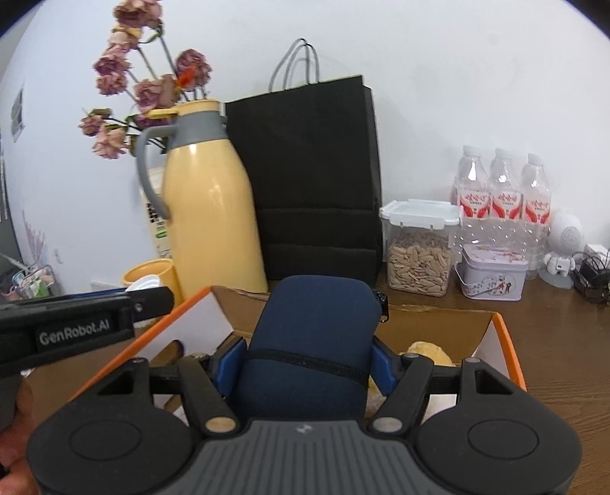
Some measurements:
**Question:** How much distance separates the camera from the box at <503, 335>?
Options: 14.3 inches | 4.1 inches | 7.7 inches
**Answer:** 7.7 inches

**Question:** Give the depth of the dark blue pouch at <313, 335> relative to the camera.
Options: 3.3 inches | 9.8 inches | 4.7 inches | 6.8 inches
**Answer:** 4.7 inches

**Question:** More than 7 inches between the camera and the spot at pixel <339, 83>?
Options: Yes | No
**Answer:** Yes

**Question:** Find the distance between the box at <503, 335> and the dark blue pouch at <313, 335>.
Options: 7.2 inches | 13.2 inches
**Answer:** 7.2 inches

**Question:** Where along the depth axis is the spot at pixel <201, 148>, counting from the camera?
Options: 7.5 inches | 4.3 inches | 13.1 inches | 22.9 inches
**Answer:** 13.1 inches

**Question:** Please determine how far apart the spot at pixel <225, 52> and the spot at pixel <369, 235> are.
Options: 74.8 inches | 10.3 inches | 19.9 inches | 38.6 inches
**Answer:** 19.9 inches

